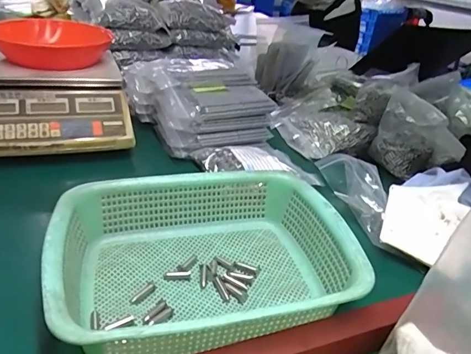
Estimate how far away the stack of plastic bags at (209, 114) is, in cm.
76.6
